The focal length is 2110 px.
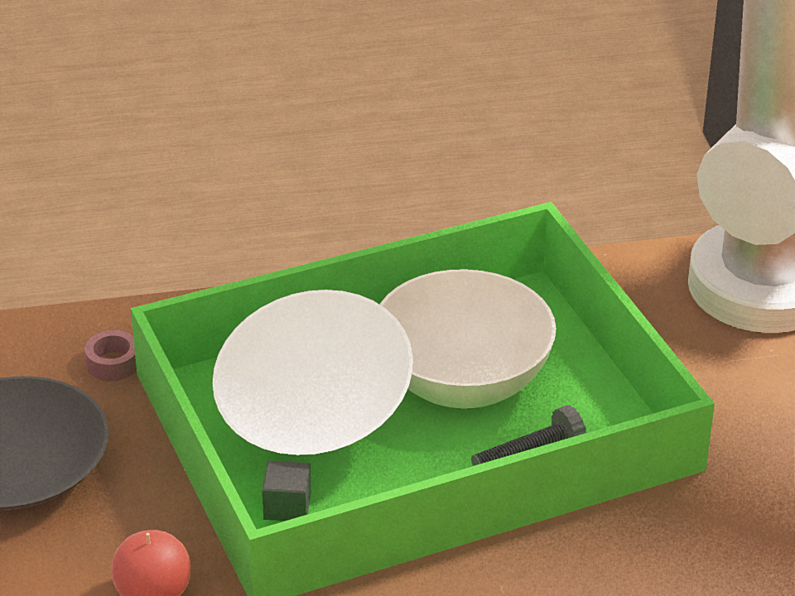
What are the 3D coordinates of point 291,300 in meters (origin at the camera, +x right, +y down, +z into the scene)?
(-0.091, 0.002, 1.800)

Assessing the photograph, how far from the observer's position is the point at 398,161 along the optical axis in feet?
11.805

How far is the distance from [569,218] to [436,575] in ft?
6.110

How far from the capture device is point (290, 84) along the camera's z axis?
378.6 centimetres

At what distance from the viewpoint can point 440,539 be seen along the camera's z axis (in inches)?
65.84

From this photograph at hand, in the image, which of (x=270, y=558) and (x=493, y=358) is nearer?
(x=270, y=558)

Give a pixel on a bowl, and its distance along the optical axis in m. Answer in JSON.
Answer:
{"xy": [472, 335], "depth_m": 1.871}

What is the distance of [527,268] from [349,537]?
16.40 inches

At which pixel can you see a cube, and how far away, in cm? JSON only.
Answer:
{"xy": [286, 490], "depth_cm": 168.1}

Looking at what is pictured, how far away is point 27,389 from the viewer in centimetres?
179.5

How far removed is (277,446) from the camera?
1717 mm

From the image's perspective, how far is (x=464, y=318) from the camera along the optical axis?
1.873 meters

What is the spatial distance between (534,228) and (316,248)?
1.506 meters

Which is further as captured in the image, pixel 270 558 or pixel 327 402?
pixel 327 402

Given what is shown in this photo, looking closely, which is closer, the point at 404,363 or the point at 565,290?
the point at 404,363

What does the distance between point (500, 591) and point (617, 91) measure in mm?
2228

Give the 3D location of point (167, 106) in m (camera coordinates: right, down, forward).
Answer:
(-0.407, -0.339, 3.729)

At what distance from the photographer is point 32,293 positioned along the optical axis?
331.4 cm

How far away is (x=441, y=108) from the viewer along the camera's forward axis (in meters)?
3.727
